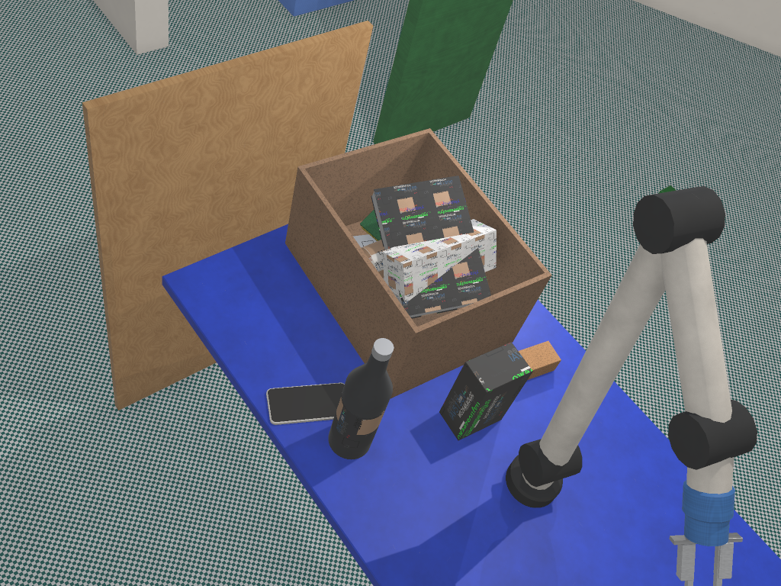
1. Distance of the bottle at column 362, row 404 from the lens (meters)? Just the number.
1.29
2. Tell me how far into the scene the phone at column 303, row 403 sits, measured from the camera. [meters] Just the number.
1.48
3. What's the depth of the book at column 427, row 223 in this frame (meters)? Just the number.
1.53
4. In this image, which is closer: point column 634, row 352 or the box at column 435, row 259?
box at column 435, row 259
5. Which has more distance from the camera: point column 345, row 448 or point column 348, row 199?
point column 348, row 199
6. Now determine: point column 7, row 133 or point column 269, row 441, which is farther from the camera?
point column 7, row 133
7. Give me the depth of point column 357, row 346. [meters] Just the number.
1.56
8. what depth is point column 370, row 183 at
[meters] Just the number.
1.68
